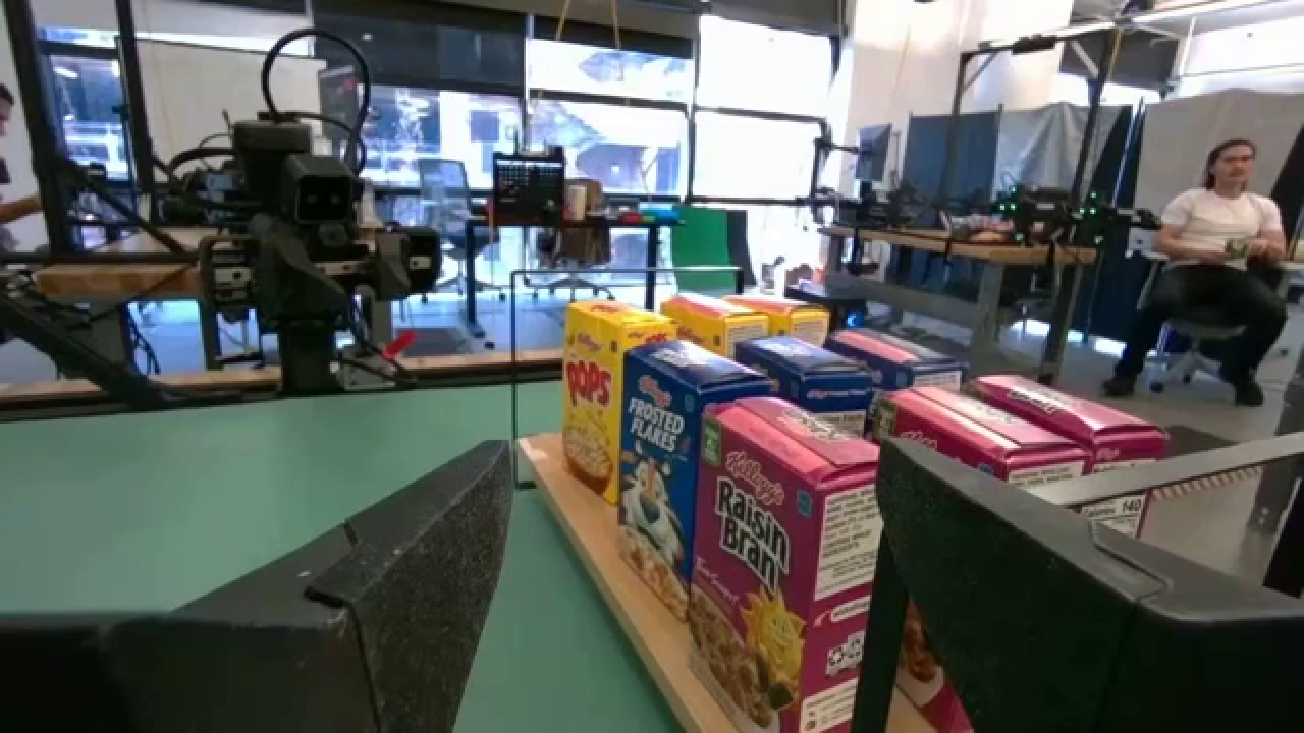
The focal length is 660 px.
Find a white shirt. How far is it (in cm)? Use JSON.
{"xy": [1215, 220], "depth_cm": 335.5}
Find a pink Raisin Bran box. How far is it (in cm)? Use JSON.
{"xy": [789, 526], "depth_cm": 22.8}
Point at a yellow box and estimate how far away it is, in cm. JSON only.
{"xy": [608, 326], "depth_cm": 42.6}
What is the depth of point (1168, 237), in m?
3.473
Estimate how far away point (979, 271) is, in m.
3.668
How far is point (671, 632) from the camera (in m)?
0.338
